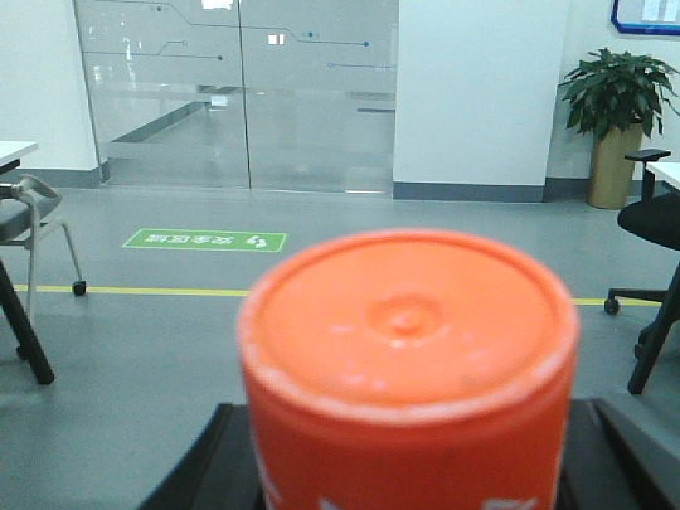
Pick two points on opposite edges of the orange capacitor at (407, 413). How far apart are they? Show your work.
Actual size ~ 3.9 cm
Endpoints: (248, 413), (568, 413)
Size in the image = 568 - 248 = 320 px
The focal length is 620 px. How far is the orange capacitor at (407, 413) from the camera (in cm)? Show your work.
Depth = focal length * actual size / size in the image = 620 * 3.9 / 320 = 7.6 cm
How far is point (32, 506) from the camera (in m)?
1.479
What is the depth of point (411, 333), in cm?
7.9
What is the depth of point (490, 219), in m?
3.676
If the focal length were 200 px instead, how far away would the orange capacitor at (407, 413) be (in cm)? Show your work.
Depth = focal length * actual size / size in the image = 200 * 3.9 / 320 = 2.4 cm
